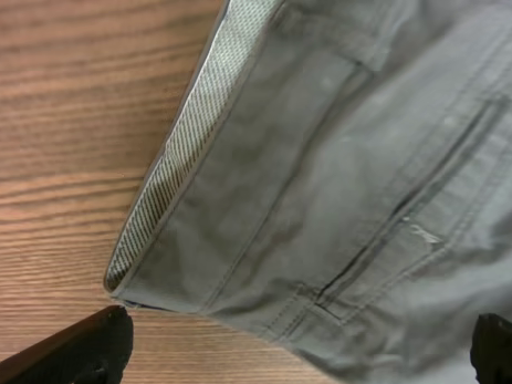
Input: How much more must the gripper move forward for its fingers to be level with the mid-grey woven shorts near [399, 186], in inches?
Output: 3.2 in
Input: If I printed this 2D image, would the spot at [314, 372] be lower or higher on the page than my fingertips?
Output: lower
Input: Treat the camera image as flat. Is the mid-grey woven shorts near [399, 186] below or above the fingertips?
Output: above
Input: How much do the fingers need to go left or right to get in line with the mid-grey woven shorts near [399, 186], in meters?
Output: 0.045 m to the right
